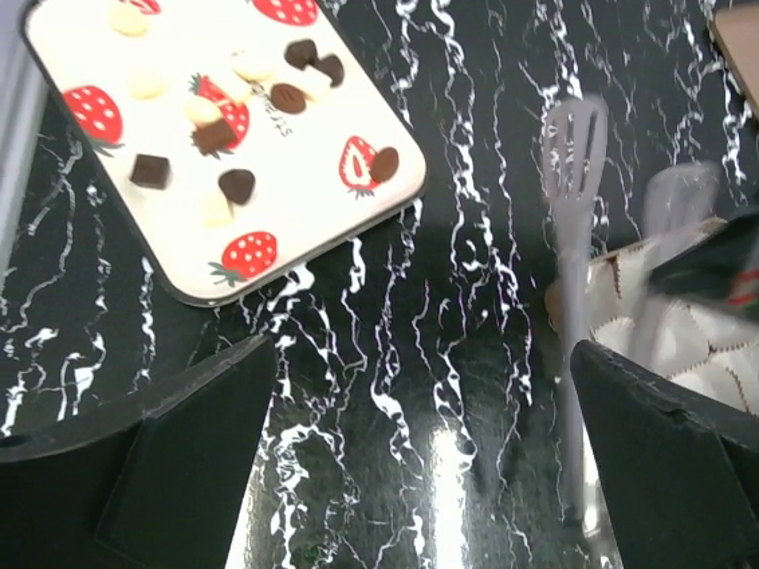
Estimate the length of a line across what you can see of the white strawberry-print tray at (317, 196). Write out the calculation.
True size ≈ 25.9 cm
Edge pixels: (103, 170), (338, 35)
Size in pixels = √((338 - 103)² + (170 - 35)²) = 271 px
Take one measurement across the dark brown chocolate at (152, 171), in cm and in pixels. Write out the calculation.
True size ≈ 2.9 cm
Edge pixels: (133, 169), (168, 174)
Size in pixels = √((168 - 133)² + (174 - 169)²) = 35 px
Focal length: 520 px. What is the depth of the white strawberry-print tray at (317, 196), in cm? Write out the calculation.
Distance from the camera = focal length × true size / size in pixels = 520 × 25.9 / 271 = 49.7 cm
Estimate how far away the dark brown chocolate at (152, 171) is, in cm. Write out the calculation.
Distance from the camera = focal length × true size / size in pixels = 520 × 2.9 / 35 = 43.1 cm
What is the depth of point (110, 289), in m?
0.437
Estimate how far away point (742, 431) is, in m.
0.084
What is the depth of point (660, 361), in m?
0.472
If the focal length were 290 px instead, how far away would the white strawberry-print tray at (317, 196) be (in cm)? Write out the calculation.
Distance from the camera = focal length × true size / size in pixels = 290 × 25.9 / 271 = 27.7 cm
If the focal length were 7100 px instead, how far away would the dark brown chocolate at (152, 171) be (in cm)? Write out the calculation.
Distance from the camera = focal length × true size / size in pixels = 7100 × 2.9 / 35 = 588.3 cm
